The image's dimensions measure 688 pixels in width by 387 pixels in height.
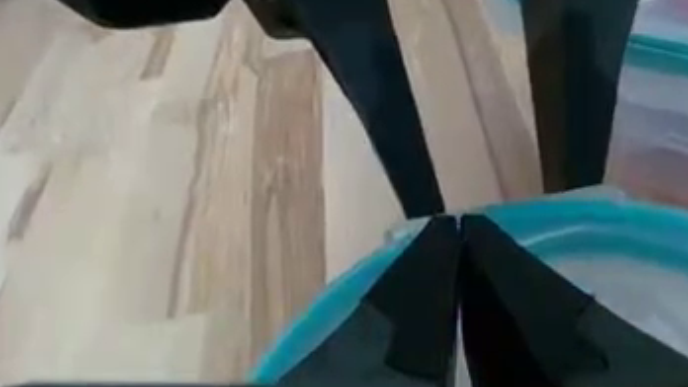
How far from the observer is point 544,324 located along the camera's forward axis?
6.8 cm

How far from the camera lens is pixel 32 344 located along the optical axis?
0.678 feet

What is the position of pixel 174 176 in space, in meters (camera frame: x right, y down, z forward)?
(-0.061, -0.007, 0.240)

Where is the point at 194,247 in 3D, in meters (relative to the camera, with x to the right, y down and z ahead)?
(-0.048, 0.017, 0.214)

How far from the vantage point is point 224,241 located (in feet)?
0.700

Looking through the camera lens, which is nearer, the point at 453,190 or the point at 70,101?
the point at 453,190

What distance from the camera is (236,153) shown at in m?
0.243

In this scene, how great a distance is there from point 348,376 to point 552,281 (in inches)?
1.28

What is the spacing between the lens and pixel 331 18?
4.50 inches

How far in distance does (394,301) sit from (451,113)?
16.7cm

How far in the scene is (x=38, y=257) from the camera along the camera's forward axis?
23.1 centimetres

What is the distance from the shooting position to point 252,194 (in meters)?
0.226

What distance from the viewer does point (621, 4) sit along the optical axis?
3.95 inches

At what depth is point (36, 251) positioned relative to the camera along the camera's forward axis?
0.763 ft

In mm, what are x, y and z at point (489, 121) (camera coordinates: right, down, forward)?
(52, -26, 227)

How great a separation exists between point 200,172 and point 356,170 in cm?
5.8

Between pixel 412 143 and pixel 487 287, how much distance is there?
1.66 inches

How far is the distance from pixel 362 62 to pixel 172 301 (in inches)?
4.61

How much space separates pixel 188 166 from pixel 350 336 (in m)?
0.187
